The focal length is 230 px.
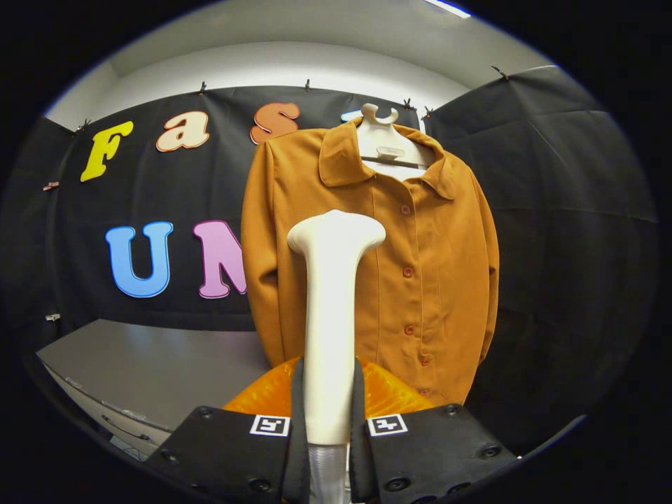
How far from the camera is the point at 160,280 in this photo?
0.648m

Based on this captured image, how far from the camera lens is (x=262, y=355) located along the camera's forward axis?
322 mm

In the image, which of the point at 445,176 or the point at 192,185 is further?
the point at 192,185

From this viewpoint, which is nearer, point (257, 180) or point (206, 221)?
point (257, 180)

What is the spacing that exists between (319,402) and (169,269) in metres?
0.822

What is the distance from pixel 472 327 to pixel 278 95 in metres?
1.196

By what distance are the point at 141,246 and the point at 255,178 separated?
2.244 ft

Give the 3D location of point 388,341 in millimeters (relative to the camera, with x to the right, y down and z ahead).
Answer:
(75, 144, 293)

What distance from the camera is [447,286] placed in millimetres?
325

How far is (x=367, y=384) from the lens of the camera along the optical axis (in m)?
0.097

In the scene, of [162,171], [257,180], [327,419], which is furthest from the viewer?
[162,171]

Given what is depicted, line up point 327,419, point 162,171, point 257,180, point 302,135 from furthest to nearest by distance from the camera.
point 162,171 → point 302,135 → point 257,180 → point 327,419

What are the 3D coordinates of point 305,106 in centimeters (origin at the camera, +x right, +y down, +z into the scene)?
(-13.3, -77.1, 84.2)

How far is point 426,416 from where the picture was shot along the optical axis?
0.190 feet

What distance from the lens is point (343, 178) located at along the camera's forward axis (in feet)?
0.969

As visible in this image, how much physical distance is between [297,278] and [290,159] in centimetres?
19.2

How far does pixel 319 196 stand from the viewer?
0.970ft

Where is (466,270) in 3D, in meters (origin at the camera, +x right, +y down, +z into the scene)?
(0.217, 0.033, 0.336)

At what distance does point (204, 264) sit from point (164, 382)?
59.2 cm

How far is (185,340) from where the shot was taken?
13.22 inches

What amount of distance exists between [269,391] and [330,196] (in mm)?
267

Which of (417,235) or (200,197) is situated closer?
(417,235)

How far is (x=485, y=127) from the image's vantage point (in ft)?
2.182
